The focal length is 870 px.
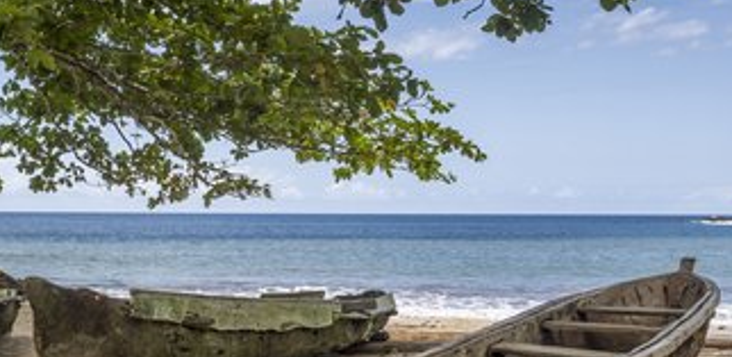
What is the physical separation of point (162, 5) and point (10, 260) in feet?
164

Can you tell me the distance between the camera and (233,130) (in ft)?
37.4

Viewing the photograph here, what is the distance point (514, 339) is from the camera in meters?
7.15

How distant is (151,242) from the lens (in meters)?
76.1

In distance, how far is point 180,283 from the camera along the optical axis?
39253 mm

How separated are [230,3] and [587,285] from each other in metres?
32.9

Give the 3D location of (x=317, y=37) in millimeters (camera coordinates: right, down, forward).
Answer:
(-535, -1455, 9290)

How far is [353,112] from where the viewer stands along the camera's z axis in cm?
1039

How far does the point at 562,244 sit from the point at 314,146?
7215 centimetres

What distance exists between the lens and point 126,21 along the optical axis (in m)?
8.30

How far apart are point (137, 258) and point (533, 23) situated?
5489 centimetres

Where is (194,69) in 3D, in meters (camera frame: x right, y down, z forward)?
(-1.88, -1.19, 9.48)

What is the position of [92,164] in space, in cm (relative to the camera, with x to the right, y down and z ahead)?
(-604, -34, 1872)

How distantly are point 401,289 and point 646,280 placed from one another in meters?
25.5

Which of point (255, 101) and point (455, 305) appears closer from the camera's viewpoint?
point (255, 101)

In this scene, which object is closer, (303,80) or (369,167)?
(303,80)

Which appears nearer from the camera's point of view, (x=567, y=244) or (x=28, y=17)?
(x=28, y=17)

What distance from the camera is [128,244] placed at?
239ft

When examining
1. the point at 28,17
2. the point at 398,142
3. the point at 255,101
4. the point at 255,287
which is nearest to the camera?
the point at 28,17

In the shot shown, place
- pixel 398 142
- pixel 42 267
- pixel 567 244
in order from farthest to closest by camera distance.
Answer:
pixel 567 244 > pixel 42 267 > pixel 398 142

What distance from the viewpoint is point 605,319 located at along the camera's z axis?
8.50 m

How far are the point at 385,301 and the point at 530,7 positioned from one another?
6.85m

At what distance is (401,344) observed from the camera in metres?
11.3
